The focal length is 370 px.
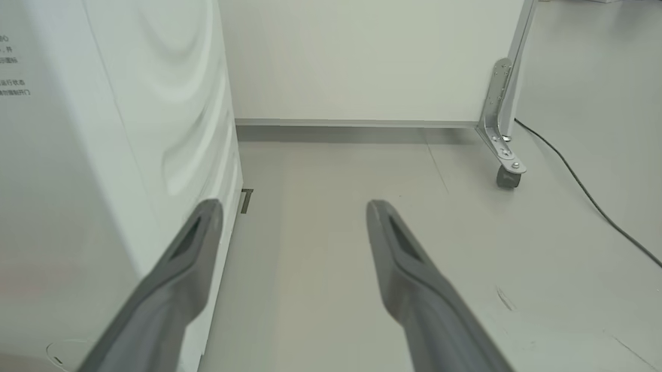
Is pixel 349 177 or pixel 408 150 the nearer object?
pixel 349 177

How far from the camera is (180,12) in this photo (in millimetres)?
375

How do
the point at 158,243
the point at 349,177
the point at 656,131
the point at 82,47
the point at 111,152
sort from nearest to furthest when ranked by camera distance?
the point at 82,47 < the point at 111,152 < the point at 158,243 < the point at 349,177 < the point at 656,131

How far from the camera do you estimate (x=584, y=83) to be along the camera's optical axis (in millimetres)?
1321

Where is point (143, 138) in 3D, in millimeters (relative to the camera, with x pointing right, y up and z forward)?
(-159, 40, 296)

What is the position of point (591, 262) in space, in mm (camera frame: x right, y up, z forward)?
(441, -131, 688)

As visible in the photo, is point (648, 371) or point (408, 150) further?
point (408, 150)

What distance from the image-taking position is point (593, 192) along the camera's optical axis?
84.9 centimetres

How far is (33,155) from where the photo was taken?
0.22 meters

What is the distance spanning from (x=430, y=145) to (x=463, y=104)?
0.13 metres

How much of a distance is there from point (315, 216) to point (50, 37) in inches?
23.18

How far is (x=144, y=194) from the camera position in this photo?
301mm

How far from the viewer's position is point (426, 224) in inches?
29.31

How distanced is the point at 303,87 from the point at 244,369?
59.3cm

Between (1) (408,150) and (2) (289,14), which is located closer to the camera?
(2) (289,14)

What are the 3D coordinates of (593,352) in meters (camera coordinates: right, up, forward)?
(0.359, -0.228, 0.553)

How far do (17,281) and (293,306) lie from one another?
0.37 m

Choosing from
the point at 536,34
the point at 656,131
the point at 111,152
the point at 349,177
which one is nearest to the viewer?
the point at 111,152

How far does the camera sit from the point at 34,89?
0.19m

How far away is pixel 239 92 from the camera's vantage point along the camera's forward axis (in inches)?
33.13

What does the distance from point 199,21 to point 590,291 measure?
0.71m

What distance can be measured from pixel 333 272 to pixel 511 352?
0.27 metres

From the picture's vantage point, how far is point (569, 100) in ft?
3.99
